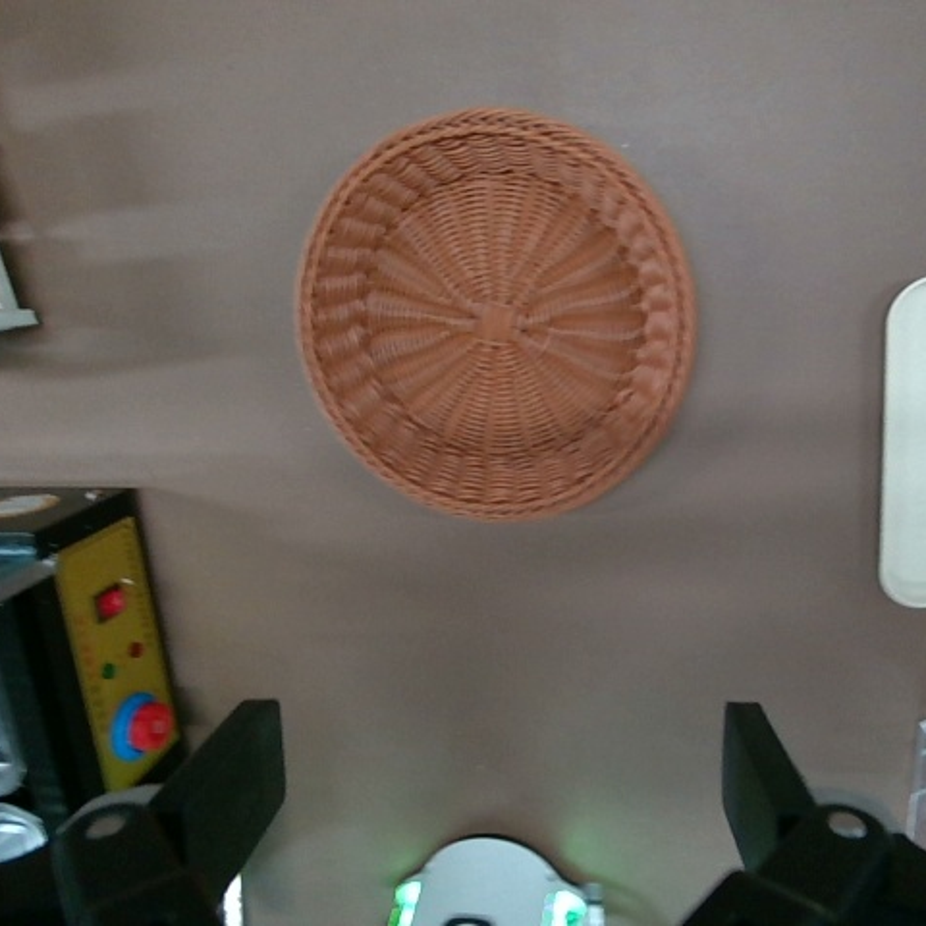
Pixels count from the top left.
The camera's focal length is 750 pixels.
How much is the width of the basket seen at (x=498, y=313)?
29.0cm.

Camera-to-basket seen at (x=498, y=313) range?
57.6cm.

